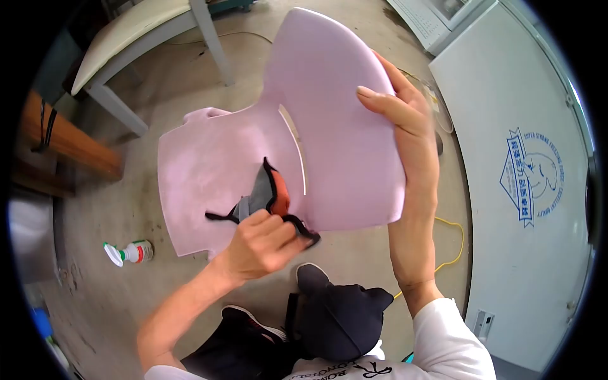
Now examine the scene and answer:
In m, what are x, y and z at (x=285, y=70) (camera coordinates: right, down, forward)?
(-0.033, -0.238, 0.299)

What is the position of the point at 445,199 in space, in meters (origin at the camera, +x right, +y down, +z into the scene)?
(0.694, -0.003, 0.767)

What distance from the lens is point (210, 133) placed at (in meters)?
0.34

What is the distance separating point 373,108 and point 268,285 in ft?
1.92

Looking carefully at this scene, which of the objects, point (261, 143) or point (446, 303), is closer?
point (446, 303)

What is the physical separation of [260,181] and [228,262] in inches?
5.90

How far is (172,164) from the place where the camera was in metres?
0.32

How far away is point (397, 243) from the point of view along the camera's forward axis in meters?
0.22

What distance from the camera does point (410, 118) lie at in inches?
4.54

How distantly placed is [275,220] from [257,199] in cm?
8.9

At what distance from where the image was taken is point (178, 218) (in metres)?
0.31

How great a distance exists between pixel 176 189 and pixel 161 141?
0.399 ft

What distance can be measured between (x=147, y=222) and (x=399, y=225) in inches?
28.92

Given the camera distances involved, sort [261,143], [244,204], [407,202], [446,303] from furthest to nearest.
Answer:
[261,143]
[244,204]
[446,303]
[407,202]

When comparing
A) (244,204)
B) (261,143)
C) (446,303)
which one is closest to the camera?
(446,303)

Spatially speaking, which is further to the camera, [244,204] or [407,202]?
[244,204]

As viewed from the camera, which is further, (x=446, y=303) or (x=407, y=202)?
(x=446, y=303)

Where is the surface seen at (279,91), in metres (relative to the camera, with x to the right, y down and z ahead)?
(-0.043, -0.196, 0.314)

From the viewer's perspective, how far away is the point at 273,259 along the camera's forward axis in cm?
22.1

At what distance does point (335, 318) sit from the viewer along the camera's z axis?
7.79 inches

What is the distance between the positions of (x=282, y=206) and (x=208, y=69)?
2.327 feet

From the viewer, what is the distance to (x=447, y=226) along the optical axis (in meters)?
0.74

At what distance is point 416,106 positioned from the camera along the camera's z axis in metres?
0.13
